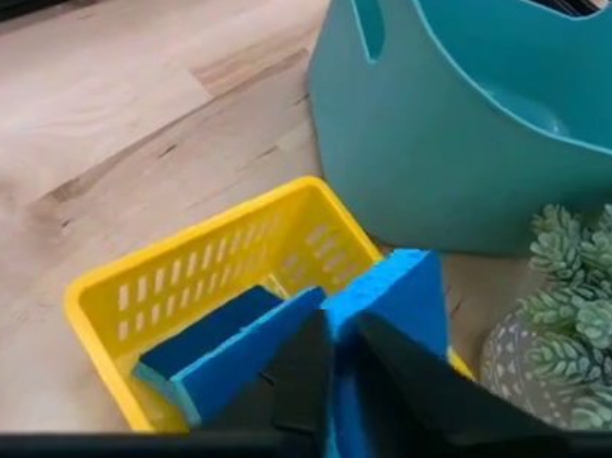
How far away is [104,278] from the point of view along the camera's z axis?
152mm

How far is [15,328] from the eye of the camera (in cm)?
18.3

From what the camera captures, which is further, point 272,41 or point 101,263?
point 272,41

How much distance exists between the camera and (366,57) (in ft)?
0.738

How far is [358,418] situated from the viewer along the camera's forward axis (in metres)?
0.093

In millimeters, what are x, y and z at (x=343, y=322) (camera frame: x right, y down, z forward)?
(8, 19, 98)

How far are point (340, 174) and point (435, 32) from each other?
6.22 inches

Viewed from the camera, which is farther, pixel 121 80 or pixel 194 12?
pixel 194 12

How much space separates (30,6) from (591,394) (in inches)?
12.31

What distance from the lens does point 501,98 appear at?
398 mm

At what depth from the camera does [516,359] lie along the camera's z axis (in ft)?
0.732

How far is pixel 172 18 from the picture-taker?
299 mm

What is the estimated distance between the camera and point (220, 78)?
0.953 ft

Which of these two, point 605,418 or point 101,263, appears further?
point 101,263

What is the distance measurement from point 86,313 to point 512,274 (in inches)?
10.01

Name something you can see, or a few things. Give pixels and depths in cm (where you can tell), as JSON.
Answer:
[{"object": "blue sponge", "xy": [396, 298]}, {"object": "small yellow basket", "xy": [209, 266], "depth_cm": 19.2}]

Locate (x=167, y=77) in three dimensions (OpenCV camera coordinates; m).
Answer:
(-0.077, -0.085, 0.275)

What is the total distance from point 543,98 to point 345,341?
380mm
